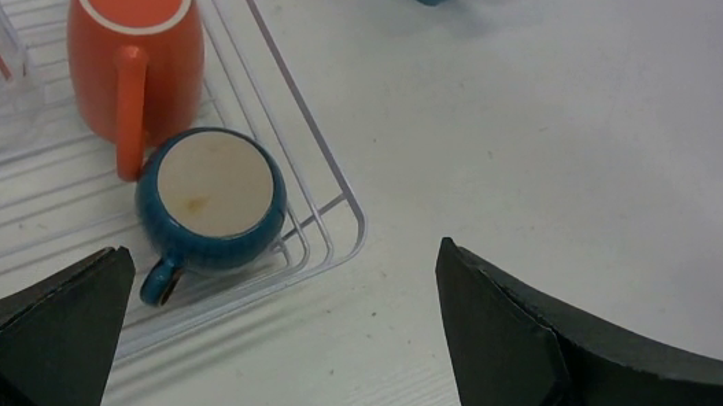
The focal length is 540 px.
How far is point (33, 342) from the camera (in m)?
0.10
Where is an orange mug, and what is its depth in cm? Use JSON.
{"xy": [136, 39], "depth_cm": 26.5}
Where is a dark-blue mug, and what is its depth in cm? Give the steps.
Location: (211, 192)
Endpoints: (146, 230), (278, 169)
Apparent size = √((278 - 146)² + (230 - 169)²) = 145 px
Actual size ≈ 7.8 cm
Distance from the camera = focal length × actual size / apparent size = 540 × 7.8 / 145 = 29.0 cm
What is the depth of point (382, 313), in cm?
37.9
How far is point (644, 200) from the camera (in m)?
0.47
